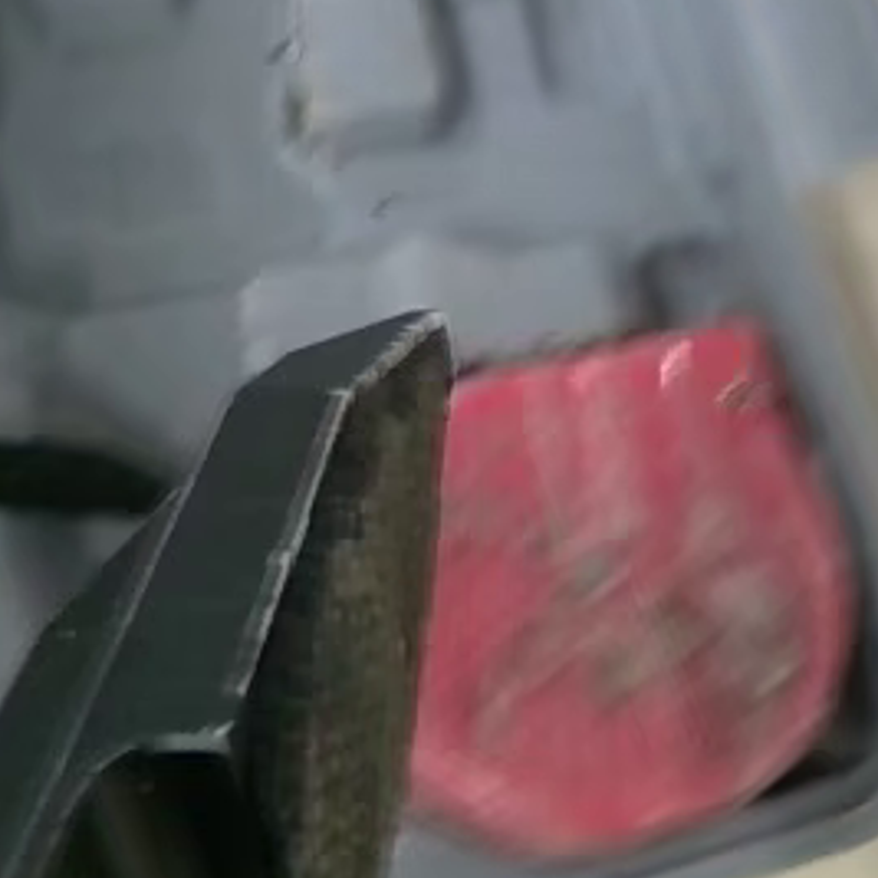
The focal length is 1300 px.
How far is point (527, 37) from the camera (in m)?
0.181
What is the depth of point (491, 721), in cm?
14.5
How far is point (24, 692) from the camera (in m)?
0.060
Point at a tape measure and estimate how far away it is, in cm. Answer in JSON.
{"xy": [633, 590], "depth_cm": 15.3}
